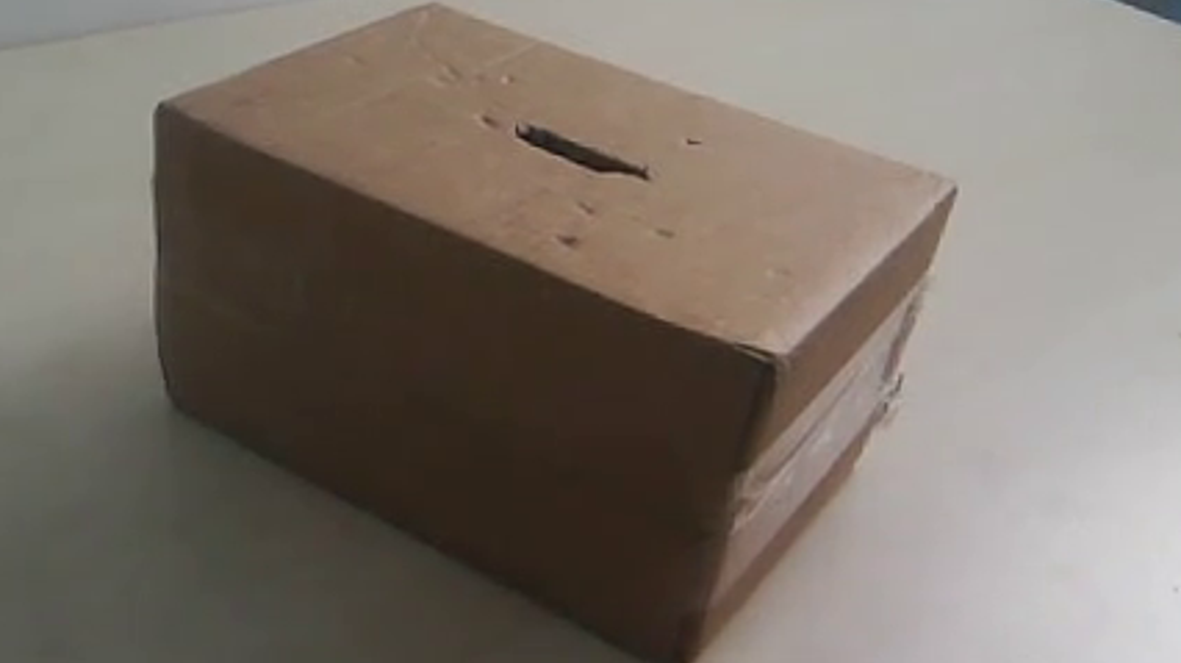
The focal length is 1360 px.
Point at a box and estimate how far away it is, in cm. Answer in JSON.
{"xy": [566, 312], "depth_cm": 33.6}
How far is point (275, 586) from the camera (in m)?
0.387
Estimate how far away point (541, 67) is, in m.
0.441
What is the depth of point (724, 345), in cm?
31.7
